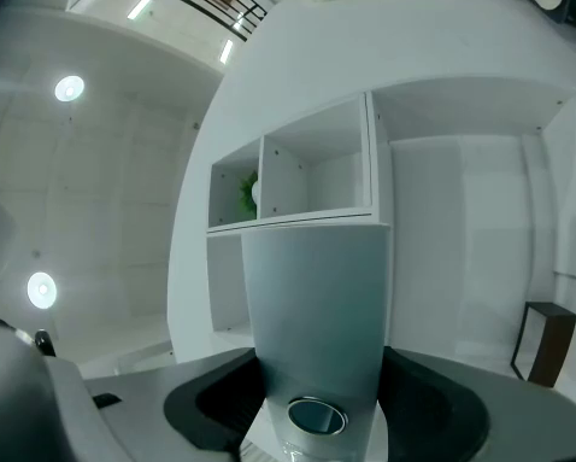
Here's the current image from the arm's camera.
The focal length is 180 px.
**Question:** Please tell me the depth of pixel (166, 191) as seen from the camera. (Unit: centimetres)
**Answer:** 422.8 centimetres.

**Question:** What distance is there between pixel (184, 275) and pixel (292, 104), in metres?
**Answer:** 1.487 metres.

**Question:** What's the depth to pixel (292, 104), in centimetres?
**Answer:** 81.4 centimetres.

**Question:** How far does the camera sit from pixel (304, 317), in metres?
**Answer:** 0.108 metres.

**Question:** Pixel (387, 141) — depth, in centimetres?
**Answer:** 47.2 centimetres.

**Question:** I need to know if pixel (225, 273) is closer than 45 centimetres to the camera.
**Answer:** No.

